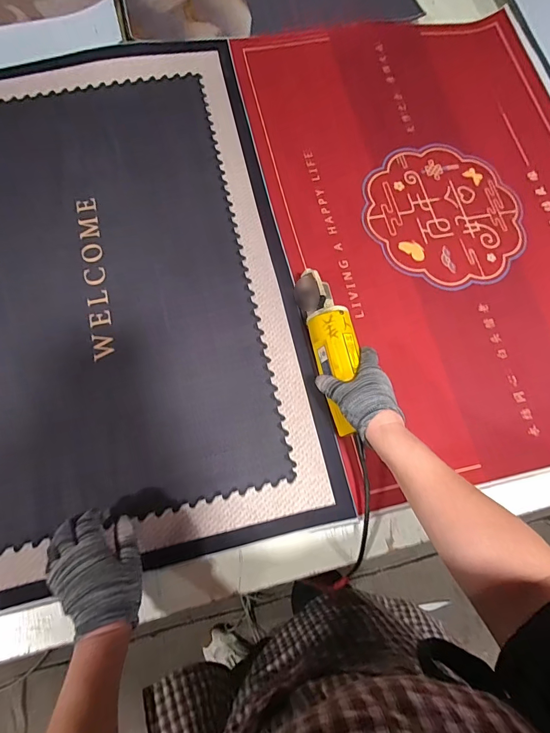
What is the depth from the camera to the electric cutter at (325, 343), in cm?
54.7
